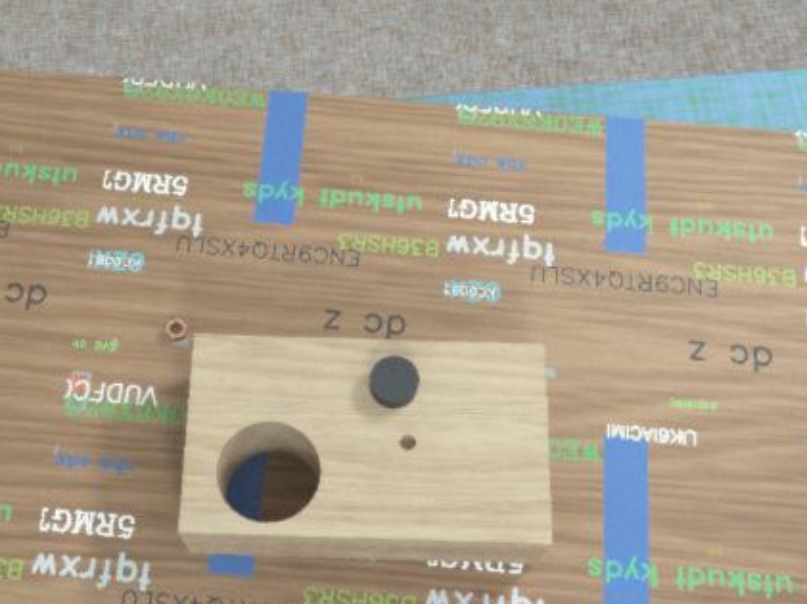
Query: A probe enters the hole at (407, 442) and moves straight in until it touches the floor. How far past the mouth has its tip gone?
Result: about 5 millimetres
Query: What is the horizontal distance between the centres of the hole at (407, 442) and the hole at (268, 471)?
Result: about 62 millimetres
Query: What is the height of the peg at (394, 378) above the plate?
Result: about 9 millimetres
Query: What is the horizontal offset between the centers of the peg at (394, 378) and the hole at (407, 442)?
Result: about 27 millimetres
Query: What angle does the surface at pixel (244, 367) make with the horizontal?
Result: about 0°
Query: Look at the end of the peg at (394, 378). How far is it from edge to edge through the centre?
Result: about 22 millimetres
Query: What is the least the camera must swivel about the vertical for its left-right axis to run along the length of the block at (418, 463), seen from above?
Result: about 0°
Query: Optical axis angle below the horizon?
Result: about 66°
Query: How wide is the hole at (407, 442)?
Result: about 7 millimetres
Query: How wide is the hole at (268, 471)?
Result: about 46 millimetres
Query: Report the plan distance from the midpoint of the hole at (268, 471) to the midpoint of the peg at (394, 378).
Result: about 68 millimetres
